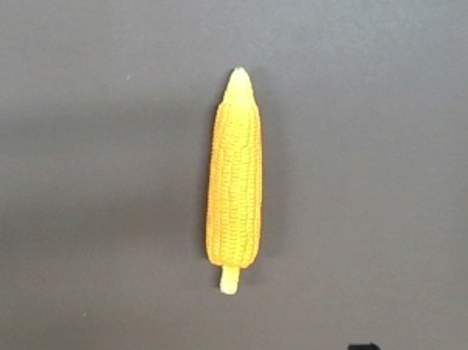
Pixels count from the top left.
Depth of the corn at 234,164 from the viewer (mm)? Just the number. 532
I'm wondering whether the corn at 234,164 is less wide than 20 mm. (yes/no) no
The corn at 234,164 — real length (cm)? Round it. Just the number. 21
